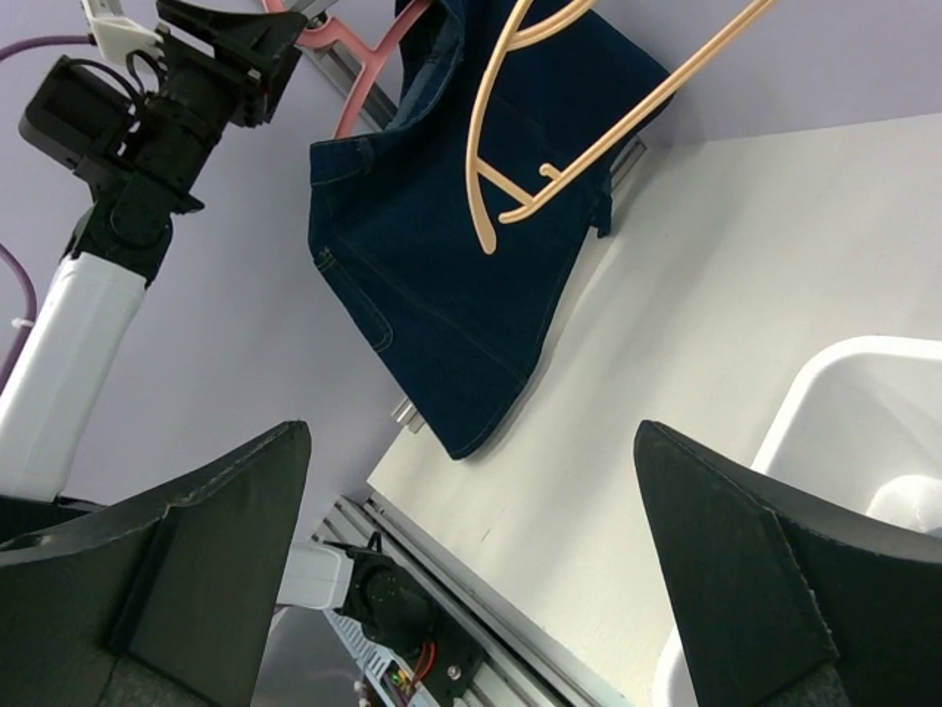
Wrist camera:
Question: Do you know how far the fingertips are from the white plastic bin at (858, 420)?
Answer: 0.350 metres

